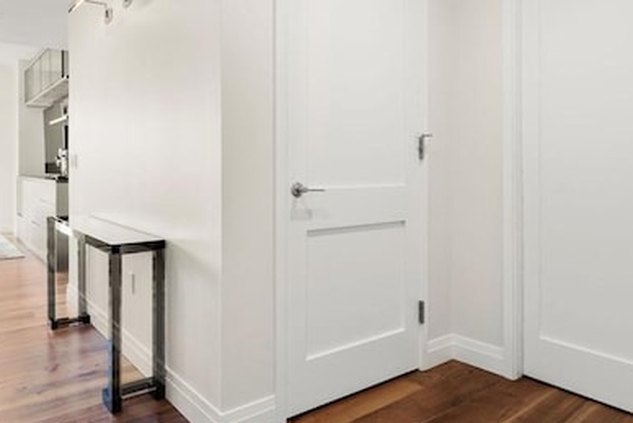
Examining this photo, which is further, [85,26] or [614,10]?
[85,26]

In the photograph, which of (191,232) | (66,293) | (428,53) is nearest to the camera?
(191,232)

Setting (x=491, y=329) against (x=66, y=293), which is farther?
(x=66, y=293)

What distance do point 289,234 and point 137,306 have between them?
3.88 ft

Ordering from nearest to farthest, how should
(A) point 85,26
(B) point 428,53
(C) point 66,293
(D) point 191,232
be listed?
(D) point 191,232, (B) point 428,53, (A) point 85,26, (C) point 66,293

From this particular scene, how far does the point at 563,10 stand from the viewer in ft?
8.11

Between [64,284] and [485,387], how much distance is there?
378 cm

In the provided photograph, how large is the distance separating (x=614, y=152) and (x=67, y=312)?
3704 millimetres

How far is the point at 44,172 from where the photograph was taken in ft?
24.0

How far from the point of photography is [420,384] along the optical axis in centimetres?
267

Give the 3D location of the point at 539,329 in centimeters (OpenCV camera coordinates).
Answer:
(113, 59, 271)

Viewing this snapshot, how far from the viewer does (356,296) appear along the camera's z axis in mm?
2498

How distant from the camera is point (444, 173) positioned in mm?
2921

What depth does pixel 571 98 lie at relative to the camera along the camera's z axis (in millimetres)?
2487

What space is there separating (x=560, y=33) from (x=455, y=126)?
2.30ft

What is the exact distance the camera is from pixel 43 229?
18.1ft

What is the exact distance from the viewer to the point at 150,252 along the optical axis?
8.10ft

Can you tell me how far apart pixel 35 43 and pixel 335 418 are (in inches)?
186

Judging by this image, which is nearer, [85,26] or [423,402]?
[423,402]

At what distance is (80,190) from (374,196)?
7.70 feet

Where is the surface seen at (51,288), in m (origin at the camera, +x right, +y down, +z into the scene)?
(-1.87, 0.53, 3.42)

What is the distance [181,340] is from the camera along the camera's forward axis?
90.3 inches

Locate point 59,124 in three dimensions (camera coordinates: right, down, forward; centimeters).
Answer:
(-383, -129, 704)
